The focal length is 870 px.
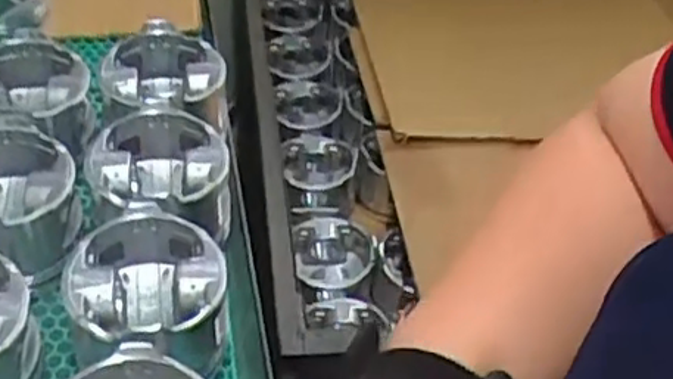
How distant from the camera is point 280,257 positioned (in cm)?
89.6

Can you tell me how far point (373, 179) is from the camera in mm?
1283

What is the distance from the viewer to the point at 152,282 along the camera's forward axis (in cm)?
62.8

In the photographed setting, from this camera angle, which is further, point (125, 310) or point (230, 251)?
point (230, 251)

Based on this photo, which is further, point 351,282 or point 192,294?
point 351,282

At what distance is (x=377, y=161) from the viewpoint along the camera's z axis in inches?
50.99

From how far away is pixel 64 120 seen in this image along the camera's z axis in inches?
27.54

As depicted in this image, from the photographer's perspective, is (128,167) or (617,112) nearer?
(617,112)

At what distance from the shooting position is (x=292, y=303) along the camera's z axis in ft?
2.744

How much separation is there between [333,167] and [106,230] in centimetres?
76.5

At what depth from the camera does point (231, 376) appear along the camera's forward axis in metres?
0.615

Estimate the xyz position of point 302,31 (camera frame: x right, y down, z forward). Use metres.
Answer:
(-0.072, -0.336, 1.850)

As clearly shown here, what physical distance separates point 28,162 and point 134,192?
8.4cm

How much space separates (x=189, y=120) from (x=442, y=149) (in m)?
0.635

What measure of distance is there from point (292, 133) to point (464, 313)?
99.4cm

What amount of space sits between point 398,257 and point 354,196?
0.539ft

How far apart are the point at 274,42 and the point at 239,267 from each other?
1037mm

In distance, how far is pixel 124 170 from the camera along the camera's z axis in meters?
0.651

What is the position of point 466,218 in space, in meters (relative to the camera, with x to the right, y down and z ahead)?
(0.189, 0.043, 1.268)

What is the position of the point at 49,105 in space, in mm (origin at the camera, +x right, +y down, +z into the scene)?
(-240, -70, 723)

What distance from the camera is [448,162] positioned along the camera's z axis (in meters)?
1.274

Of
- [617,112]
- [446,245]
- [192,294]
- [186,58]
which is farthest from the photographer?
[446,245]

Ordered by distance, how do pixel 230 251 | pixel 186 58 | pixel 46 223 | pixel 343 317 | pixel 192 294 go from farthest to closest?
pixel 343 317
pixel 186 58
pixel 230 251
pixel 46 223
pixel 192 294
